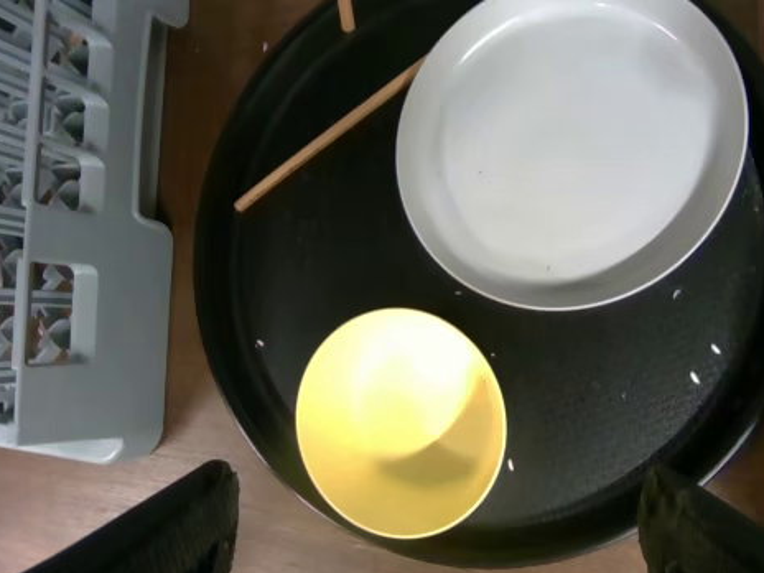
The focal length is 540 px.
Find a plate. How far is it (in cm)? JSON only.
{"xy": [573, 140], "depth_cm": 30.4}
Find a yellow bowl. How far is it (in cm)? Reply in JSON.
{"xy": [400, 409], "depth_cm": 32.0}
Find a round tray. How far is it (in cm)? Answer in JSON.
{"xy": [316, 260], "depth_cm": 35.7}
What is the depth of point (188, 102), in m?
0.404
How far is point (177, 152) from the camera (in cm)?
40.5
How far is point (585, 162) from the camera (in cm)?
30.1
